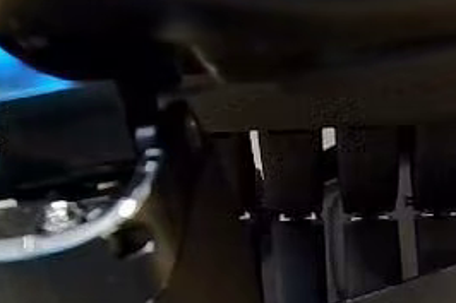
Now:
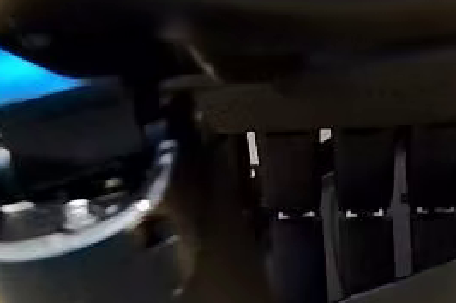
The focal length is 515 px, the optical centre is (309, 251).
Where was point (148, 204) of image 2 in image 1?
moved
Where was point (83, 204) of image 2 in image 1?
moved
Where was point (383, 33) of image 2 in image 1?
on the gripper
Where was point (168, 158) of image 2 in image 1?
on the gripper
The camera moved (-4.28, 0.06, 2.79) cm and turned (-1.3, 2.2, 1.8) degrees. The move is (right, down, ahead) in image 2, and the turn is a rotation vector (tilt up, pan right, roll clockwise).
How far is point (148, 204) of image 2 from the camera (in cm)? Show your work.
Match in image 1: it moved, so can't triangulate
Depth: about 5.3 cm
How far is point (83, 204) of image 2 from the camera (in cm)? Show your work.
Match in image 1: it moved, so can't triangulate
Depth: about 5.7 cm
